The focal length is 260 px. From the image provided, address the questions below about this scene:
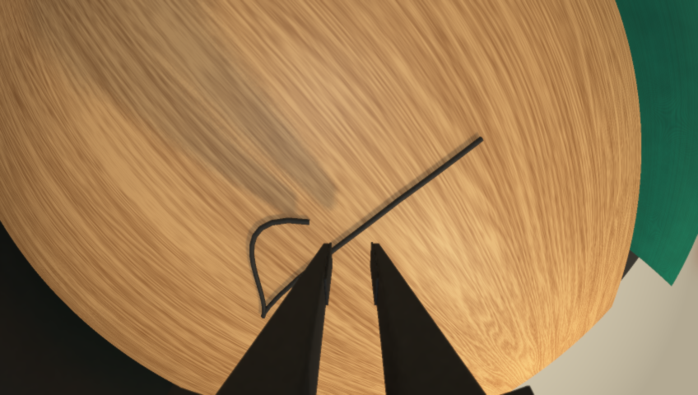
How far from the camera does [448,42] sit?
0.111 meters

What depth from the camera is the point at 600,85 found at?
12.7 cm

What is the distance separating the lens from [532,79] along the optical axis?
12.3cm

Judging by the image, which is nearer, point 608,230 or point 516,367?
point 608,230

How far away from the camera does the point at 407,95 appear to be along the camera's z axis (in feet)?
0.401

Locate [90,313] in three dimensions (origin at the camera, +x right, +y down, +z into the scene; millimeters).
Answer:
(-296, 134, 164)

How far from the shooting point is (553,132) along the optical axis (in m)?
0.140

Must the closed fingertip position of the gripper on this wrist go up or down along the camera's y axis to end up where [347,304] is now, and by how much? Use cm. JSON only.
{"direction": "down", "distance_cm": 5.0}

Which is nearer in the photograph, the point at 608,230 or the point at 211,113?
the point at 211,113

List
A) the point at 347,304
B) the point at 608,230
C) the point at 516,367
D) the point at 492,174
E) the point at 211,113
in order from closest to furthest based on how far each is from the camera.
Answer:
the point at 211,113, the point at 492,174, the point at 347,304, the point at 608,230, the point at 516,367

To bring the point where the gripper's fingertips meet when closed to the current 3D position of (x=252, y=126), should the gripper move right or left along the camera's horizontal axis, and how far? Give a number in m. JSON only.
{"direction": "left", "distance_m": 0.050}

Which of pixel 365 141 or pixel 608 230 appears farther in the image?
pixel 608 230

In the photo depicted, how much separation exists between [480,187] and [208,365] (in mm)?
307

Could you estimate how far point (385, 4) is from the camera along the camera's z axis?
10.1 cm

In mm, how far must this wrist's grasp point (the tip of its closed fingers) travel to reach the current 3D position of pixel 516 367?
466

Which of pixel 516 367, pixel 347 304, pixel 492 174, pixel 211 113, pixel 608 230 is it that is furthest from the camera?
pixel 516 367

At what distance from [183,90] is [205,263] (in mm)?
110

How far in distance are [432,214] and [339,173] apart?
0.064 m

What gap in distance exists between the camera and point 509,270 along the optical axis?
0.629 feet

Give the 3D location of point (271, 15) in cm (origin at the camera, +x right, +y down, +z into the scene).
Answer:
(-3.7, -8.7, 9.7)

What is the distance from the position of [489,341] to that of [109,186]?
401 millimetres

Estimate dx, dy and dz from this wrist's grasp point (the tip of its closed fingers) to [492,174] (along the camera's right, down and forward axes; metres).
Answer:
(0.092, -0.045, 0.017)

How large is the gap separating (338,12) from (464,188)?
12.3 centimetres

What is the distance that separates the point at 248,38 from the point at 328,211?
0.102m

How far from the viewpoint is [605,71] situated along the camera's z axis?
122 mm

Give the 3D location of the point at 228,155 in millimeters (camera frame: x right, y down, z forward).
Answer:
(-63, -22, 124)

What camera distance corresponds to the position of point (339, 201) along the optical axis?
5.61 inches
